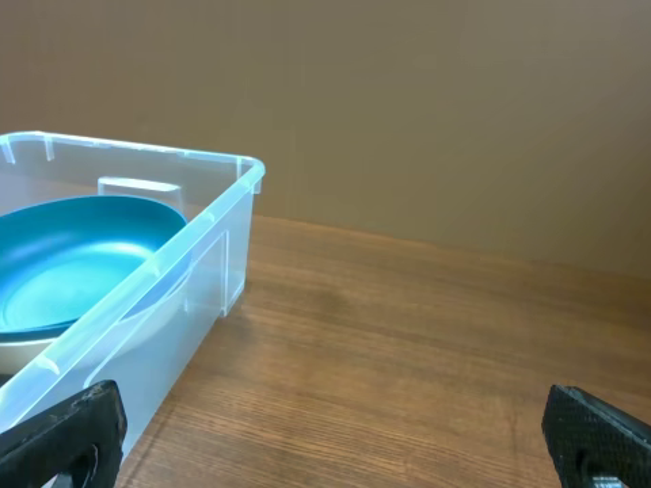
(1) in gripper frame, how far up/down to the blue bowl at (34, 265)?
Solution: 4.6 in down
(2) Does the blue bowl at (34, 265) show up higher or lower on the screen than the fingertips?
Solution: higher
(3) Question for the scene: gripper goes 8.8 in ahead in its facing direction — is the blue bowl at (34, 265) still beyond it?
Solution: yes
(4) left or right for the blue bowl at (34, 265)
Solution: left
